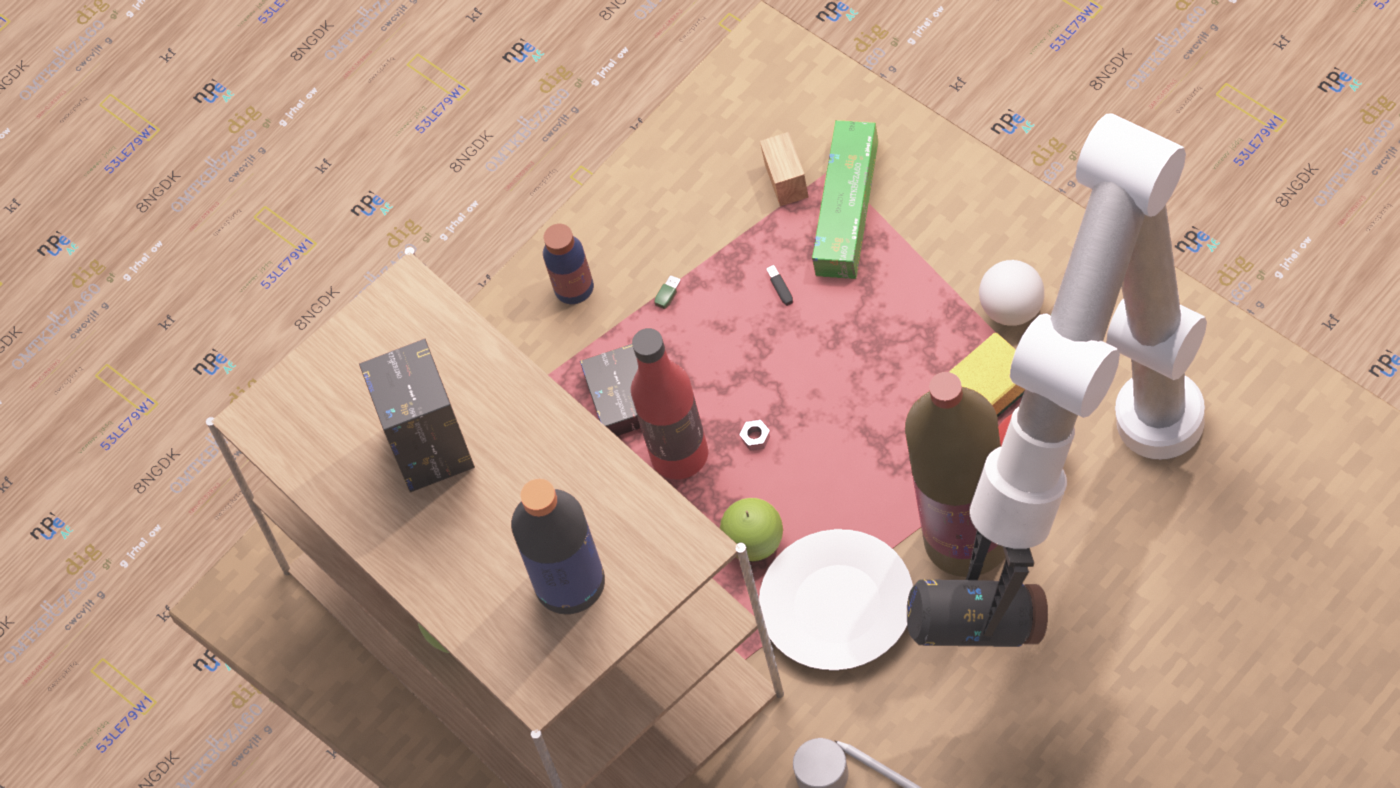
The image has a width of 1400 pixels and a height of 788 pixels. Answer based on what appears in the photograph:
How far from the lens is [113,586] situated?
4527mm

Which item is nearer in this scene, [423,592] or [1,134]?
[423,592]

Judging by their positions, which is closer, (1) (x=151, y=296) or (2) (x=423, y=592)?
(2) (x=423, y=592)

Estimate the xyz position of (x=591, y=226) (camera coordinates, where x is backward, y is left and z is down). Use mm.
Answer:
(-3927, 115, -177)

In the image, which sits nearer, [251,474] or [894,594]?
[894,594]

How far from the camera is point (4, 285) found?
476.1cm

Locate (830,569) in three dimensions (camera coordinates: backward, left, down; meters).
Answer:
(-3.688, -0.130, 0.174)

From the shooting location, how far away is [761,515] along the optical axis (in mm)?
3668

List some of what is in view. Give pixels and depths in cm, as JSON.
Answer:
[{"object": "box", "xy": [416, 415], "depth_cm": 332.5}, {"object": "bottle", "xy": [666, 409], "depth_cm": 364.1}]

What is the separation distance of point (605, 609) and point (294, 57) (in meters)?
1.718

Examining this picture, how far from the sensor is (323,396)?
349.1 cm

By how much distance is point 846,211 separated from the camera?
12.628 ft

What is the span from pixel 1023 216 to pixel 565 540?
2.735ft

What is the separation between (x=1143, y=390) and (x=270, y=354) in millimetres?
1419

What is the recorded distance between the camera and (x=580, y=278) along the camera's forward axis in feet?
12.620

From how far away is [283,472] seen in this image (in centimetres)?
345.7

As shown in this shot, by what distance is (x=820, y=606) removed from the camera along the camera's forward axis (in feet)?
12.040

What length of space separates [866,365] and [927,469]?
0.331 m
